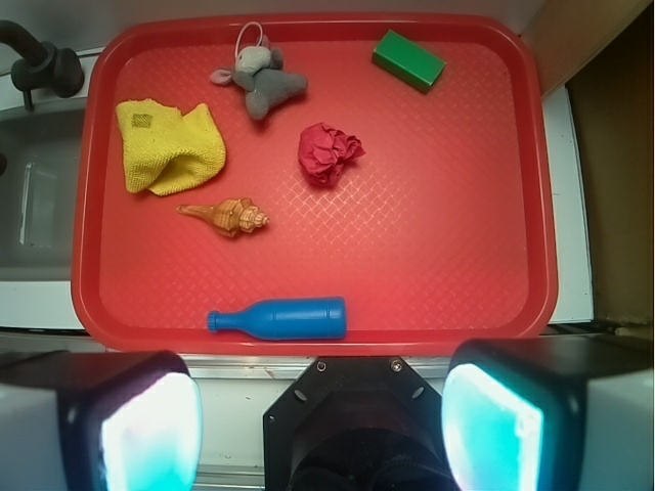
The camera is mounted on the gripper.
how far away is the shell at [230, 215] from the camera in this shot
Answer in cm.
Approximately 27.0 centimeters
Could you work out the distance between the surface at [422, 106] and the surface at [422, 190] in cm?
Approximately 7.9 centimeters
How far is the surface at [422, 190] from me, looking through this camera in cm?
Approximately 29.6 centimeters
Give me the range from the camera to the surface at [422, 106]. Answer in cm.
Approximately 30.3 centimeters
What's the depth of the surface at [83, 321] in this frame in cm?
Approximately 28.0 centimeters
